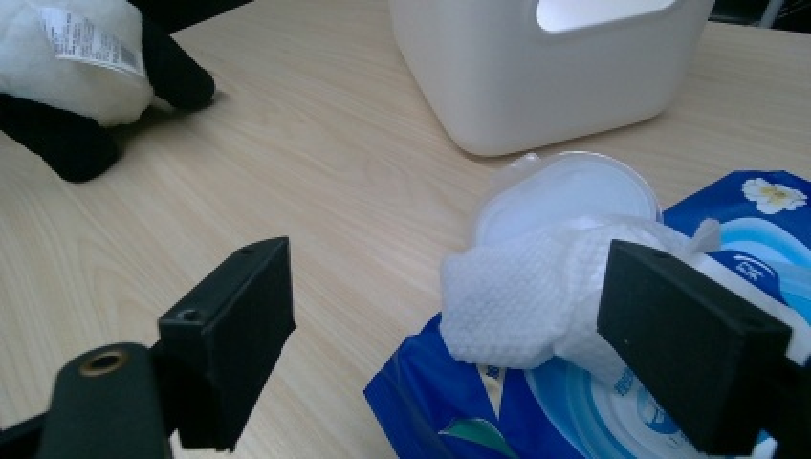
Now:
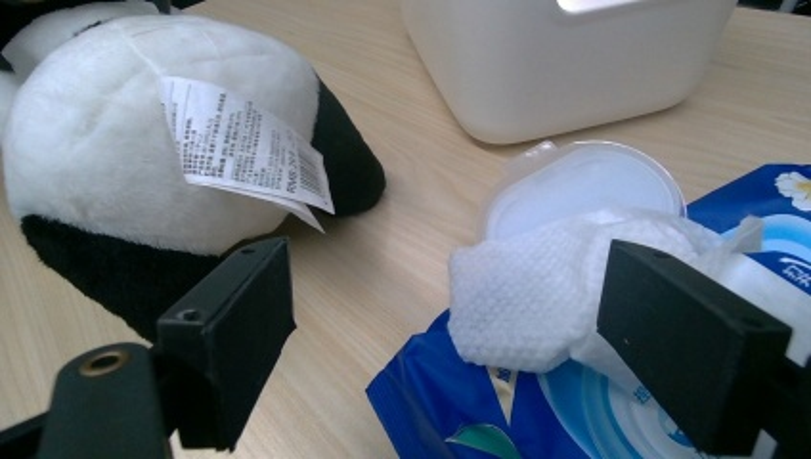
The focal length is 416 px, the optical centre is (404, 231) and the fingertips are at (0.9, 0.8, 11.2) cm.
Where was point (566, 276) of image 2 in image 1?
[549, 278]
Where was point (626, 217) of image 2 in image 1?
[605, 222]
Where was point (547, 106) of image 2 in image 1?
[532, 119]
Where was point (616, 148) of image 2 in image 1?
[596, 158]
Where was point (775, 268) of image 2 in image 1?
[730, 265]
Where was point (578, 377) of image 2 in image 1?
[563, 373]
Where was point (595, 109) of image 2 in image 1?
[578, 122]
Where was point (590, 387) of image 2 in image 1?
[573, 381]
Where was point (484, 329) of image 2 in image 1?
[474, 330]
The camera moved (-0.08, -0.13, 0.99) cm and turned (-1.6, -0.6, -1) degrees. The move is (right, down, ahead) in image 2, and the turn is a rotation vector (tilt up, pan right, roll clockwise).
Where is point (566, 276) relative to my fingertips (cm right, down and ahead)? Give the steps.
Same point in image 1: (549, 278)
Lens distortion: small
With the camera's turn undone = (549, 278) rotated by (1.6, 0.6, 1) degrees = (553, 269)
Shift in x = 553 - 566 = -13 px
Pixels from centre = 553 - 404 = 149 px
Depth = (focal length * move right - pixels from centre * move ahead) / shift = (416 * (-0.08) - 149 * 0.99) / (-13) = (-33.28 - 147.51) / (-13) = -180.79 / (-13) = 13.9 cm
Right of the camera = (x - centre x) * depth / focal length = (566 - 404) * 13.9 / 416 = 5.4 cm
Down from the camera = (y - centre y) * depth / focal length = (276 - 231) * 13.9 / 416 = 1.5 cm
Offset = (right, down, depth) - fingertips = (5.4, 1.5, 13.9) - (0.9, 0.8, 11.2) = (4.5, 0.7, 2.7) cm
Is that point where the fingertips would close? no
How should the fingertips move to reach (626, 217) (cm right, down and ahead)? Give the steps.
Same point in image 1: (605, 222)
Lens distortion: small
With the camera's turn undone = (605, 222) rotated by (1.6, 0.6, 1) degrees = (611, 214)
Shift in x = 611 - 626 = -15 px
Pixels from centre = 611 - 404 = 207 px
Depth = (focal length * move right - pixels from centre * move ahead) / shift = (416 * (-0.08) - 207 * 0.99) / (-15) = (-33.28 - 204.93) / (-15) = -238.21 / (-15) = 15.9 cm
Right of the camera = (x - centre x) * depth / focal length = (626 - 404) * 15.9 / 416 = 8.5 cm
Down from the camera = (y - centre y) * depth / focal length = (217 - 231) * 15.9 / 416 = -0.5 cm
Offset = (right, down, depth) - fingertips = (8.5, -0.5, 15.9) - (0.9, 0.8, 11.2) = (7.6, -1.3, 4.7) cm
Is that point where the fingertips would close? no
